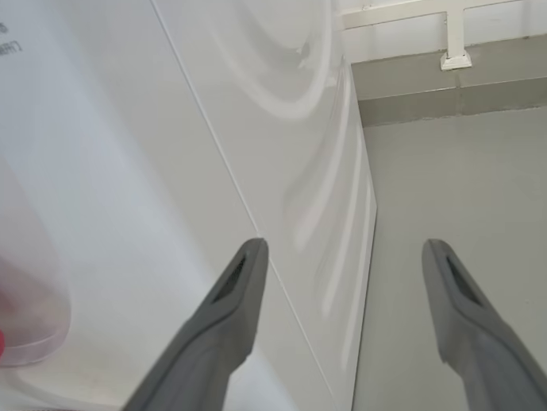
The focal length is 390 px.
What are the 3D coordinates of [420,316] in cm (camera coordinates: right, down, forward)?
(20.2, 15.3, 52.0)

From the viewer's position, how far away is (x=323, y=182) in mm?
392

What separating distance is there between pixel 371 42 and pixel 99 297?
93.9 centimetres

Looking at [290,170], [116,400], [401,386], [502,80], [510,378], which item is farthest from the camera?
[502,80]

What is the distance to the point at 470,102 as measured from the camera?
0.821m

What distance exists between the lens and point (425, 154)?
30.80 inches

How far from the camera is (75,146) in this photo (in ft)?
0.553

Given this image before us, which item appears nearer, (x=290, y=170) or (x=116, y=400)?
(x=290, y=170)

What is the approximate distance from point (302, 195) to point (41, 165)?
0.198 metres

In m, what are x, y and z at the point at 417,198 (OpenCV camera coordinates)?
(0.266, -0.012, 0.692)

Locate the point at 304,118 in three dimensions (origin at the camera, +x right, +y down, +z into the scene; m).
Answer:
(0.028, -0.079, 0.349)

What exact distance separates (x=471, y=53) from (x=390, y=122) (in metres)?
0.297

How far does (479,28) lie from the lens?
92.6 cm

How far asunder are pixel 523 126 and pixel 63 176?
2.797 feet

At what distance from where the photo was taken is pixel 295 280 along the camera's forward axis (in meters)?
0.312

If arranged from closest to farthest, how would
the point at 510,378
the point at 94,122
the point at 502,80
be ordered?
1. the point at 510,378
2. the point at 94,122
3. the point at 502,80

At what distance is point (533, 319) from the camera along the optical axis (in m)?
0.459

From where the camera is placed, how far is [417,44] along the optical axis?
93.9cm

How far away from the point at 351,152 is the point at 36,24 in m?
0.423

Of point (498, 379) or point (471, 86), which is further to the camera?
point (471, 86)

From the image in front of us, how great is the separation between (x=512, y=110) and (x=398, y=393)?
2.226 ft

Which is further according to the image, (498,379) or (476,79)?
(476,79)

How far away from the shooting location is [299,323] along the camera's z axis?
31.6cm
